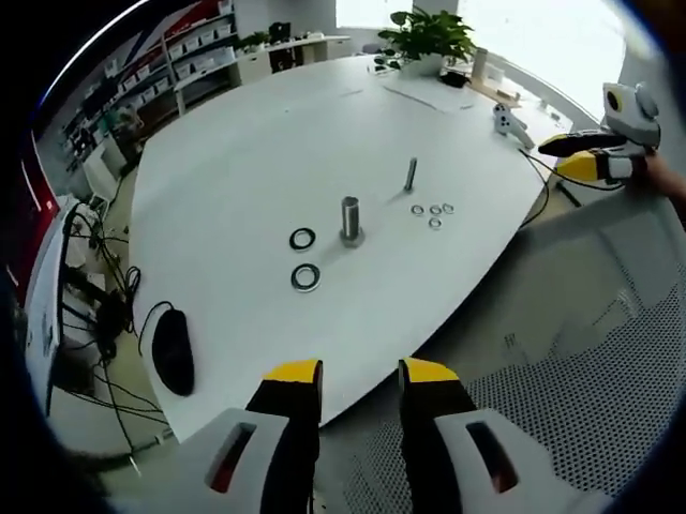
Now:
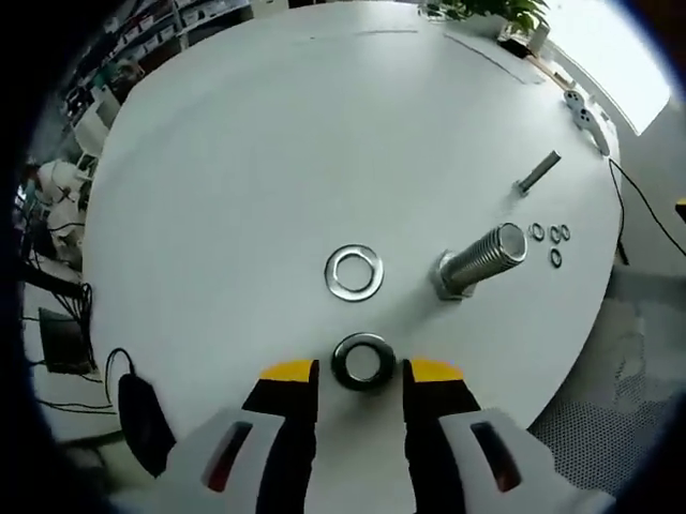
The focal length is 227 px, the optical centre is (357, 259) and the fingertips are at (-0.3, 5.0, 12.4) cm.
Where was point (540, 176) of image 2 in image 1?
[413, 176]
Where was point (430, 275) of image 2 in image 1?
[340, 235]
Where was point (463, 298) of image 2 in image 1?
[357, 244]
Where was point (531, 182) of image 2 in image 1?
[410, 182]
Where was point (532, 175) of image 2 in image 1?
[407, 176]
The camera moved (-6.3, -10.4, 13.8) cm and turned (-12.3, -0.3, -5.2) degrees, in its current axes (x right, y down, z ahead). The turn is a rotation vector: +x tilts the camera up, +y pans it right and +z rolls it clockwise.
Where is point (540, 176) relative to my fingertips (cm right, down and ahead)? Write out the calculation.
In image 1: (413, 176)
Lens distortion: too large to triangulate
Depth by eye: about 13.6 cm
Right of the camera: about 15.6 cm
Down from the camera: about -7.1 cm
From the fingertips = (right, down, depth) - fingertips = (15.6, -7.1, 13.6) - (-0.3, 5.0, 12.4) = (15.9, -12.1, 1.2) cm
Would closing now pinch that exact spot? no
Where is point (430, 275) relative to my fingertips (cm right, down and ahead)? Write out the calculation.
In image 1: (340, 235)
Lens distortion: small
With the camera's turn undone = (340, 235) rotated by (12.3, 0.3, 5.2) degrees = (345, 182)
Shift in y = 182 - 275 = -93 px
Pixels from centre = 182 - 259 = -77 px
Depth = (focal length * move down - pixels from centre * move ahead) / shift = (227 * (-10.4) - (-77) * 13.8) / (-93) = (-2360.8 - (-1062.6)) / (-93) = -1298.2 / (-93) = 14.0 cm
Right of the camera = (x - centre x) * depth / focal length = (430 - 357) * 14.0 / 227 = 4.5 cm
Down from the camera = (y - centre y) * depth / focal length = (275 - 259) * 14.0 / 227 = 1.0 cm
From the fingertips = (right, down, depth) - fingertips = (4.5, 1.0, 14.0) - (-0.3, 5.0, 12.4) = (4.8, -4.0, 1.6) cm
Would closing now pinch that exact spot? no
